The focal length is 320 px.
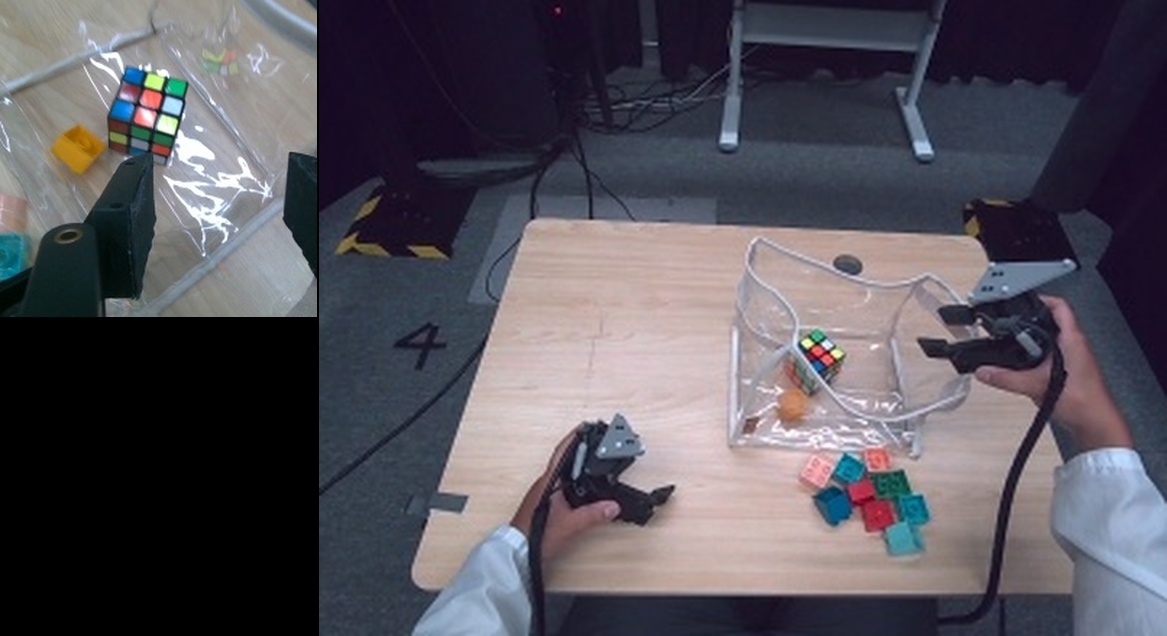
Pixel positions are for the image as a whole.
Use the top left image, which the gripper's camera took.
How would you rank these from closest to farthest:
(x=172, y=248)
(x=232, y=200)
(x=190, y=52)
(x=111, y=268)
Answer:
1. (x=111, y=268)
2. (x=172, y=248)
3. (x=232, y=200)
4. (x=190, y=52)

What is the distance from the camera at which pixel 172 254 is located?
0.26 metres

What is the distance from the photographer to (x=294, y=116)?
0.33 metres

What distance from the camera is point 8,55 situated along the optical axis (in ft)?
1.10

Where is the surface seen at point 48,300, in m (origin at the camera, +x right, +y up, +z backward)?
(-0.017, -0.022, -0.052)

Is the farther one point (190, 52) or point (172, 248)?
point (190, 52)

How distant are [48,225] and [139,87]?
13.4 centimetres

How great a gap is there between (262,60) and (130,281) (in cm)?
34.7

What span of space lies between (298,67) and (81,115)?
0.26 m

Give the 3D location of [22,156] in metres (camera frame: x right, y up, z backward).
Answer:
(-0.118, 0.001, -0.290)

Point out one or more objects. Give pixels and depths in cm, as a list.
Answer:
- cube [146,115]: 25.0 cm
- orange brick [77,151]: 27.0 cm

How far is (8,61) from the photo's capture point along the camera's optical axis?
33.2 cm

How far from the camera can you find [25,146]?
294 mm

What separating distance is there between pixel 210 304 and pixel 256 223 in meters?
0.08

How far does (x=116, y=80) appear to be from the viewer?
33.1cm

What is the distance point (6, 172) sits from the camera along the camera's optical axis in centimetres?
28.3

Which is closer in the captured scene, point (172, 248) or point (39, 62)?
point (172, 248)

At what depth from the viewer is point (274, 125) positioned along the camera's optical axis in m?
0.32
